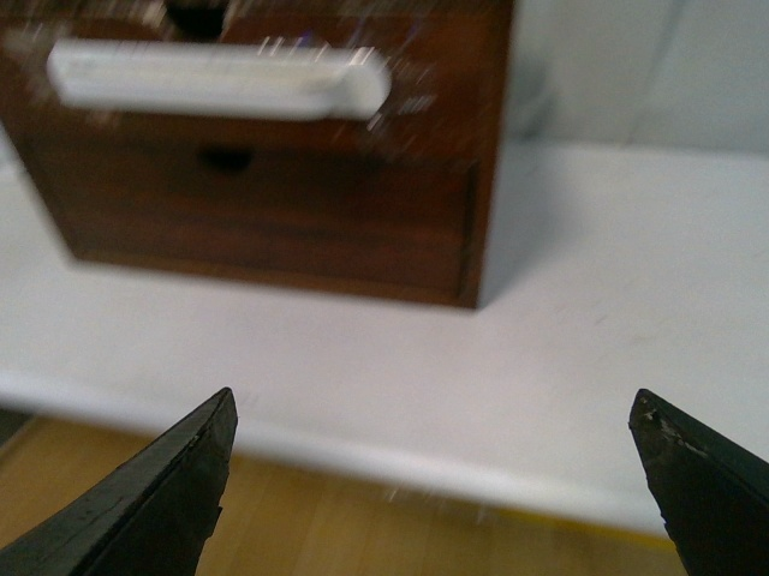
1. Which way is the handle at 216,81, left or right of the gripper jaws?
It's left for the handle at 216,81.
2. From the fingertips, how far forward (along the gripper axis) is the handle at 216,81? A rough figure will do.
About 7 inches.
3. Given the wrist camera frame, should the end effector be moved up or down to point directly at the handle at 216,81?
I'd say up.
